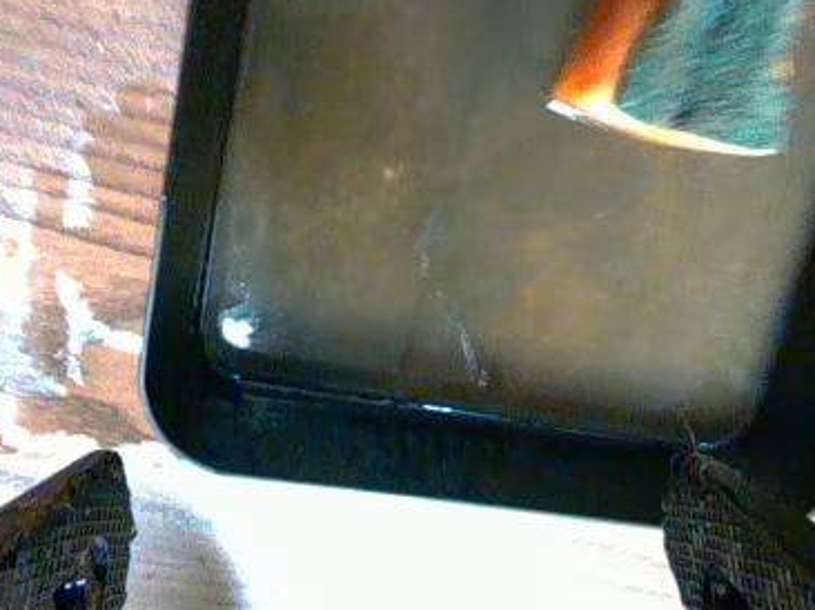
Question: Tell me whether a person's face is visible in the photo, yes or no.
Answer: No, no face is visible.

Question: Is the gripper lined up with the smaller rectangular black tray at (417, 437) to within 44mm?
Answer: no

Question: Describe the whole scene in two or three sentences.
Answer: A dark, round-cornered tray sits on a wooden surface with pale, worn patches, and its inside looks brownish-grey with a few shiny marks. An object with an orange part and a teal, bristly-looking part is at the upper right, over the tray. Two dark gripper fingers with a grid-like texture show at the lower corners.

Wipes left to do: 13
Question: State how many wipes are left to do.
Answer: There are 13 wipes left to do.

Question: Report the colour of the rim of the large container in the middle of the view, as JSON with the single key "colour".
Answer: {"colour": "black"}

